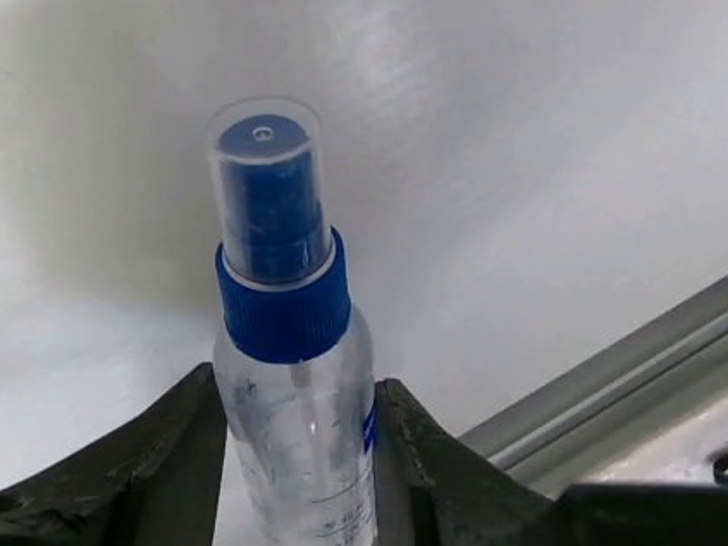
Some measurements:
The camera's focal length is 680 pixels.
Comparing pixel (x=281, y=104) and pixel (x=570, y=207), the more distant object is pixel (x=570, y=207).
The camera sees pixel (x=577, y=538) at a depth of 35 mm.
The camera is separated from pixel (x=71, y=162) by 131 mm.
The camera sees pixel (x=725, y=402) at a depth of 261 mm.
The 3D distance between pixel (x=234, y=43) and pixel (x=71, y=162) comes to 40 mm.
